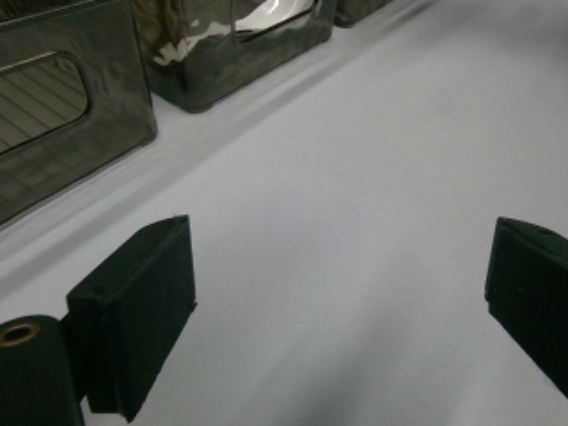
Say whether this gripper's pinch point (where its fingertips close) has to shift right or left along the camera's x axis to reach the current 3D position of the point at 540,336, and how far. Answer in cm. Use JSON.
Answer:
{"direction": "right", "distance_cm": 3.7}

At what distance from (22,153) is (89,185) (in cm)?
3.5

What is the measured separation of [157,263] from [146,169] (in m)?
0.137

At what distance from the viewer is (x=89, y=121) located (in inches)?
7.06

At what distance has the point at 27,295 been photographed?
0.155m

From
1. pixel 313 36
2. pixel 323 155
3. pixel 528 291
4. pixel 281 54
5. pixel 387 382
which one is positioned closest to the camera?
pixel 528 291

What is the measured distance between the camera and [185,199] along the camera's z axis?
19.2 centimetres

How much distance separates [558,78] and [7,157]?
368 millimetres

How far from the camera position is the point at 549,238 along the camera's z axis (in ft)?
0.262

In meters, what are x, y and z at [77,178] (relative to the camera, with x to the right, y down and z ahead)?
(-0.099, -0.017, 0.191)

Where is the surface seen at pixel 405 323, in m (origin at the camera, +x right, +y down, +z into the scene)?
(0.050, 0.046, 0.155)

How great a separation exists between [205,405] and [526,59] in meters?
0.354

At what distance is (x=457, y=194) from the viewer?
205 mm

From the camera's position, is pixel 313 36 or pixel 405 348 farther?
pixel 313 36

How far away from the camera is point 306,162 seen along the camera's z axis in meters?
0.214

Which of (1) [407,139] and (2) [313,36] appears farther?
(2) [313,36]

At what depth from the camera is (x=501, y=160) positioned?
226mm

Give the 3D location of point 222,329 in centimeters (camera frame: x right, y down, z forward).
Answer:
(-2.3, 4.5, 15.0)

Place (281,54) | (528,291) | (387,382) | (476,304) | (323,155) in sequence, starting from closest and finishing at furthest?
(528,291), (387,382), (476,304), (323,155), (281,54)

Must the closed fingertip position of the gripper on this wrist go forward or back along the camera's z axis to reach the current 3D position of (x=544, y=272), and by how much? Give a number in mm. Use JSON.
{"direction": "back", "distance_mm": 38}

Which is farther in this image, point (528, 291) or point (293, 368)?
point (293, 368)

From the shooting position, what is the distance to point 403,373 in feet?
0.467

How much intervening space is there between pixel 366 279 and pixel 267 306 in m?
0.045

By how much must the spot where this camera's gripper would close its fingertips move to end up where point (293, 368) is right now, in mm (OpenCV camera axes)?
(-13, 50, 29)

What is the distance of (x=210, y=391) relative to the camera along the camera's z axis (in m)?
0.135

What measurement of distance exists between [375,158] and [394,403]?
0.430ft

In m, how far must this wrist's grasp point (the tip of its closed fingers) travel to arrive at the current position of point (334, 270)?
0.061
